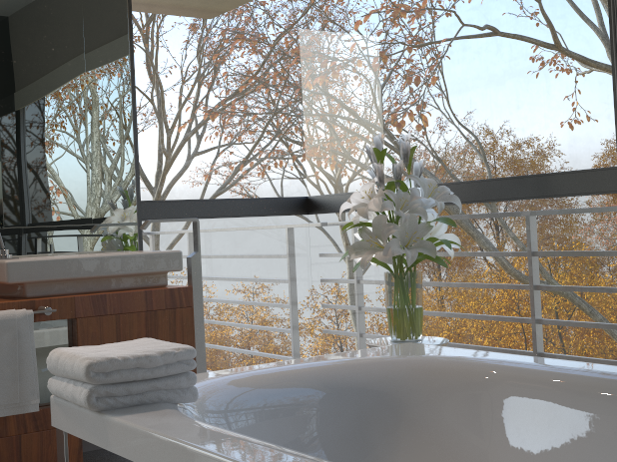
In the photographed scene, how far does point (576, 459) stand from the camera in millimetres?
2343

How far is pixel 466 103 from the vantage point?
5819 mm

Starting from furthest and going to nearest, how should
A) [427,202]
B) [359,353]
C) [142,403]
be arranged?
[427,202]
[359,353]
[142,403]

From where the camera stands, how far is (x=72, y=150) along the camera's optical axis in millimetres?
3748

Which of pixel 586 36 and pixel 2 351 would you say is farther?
pixel 586 36

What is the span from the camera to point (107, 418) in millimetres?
2057

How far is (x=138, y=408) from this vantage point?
213cm

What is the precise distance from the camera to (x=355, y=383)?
2.73m

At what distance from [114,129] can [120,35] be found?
43cm

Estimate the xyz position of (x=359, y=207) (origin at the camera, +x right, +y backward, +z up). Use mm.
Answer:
(189, -3321, 90)

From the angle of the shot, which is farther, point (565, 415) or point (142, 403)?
point (565, 415)

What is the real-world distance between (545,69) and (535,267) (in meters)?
2.33

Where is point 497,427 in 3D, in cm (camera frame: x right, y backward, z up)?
(53, -256, -55)

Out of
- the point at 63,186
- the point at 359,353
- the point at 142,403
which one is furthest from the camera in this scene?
the point at 63,186

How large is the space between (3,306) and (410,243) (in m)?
1.49

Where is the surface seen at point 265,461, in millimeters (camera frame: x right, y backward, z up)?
(-79, -1609, -417)

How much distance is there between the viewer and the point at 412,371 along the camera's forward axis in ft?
9.06

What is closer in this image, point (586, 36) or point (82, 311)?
point (82, 311)

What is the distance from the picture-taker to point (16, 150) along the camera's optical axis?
3596 mm

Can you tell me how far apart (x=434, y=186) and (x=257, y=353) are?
6.60 m

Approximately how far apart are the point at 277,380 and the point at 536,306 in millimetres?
4890

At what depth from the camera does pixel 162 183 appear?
24946 mm

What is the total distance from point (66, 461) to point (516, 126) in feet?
13.0
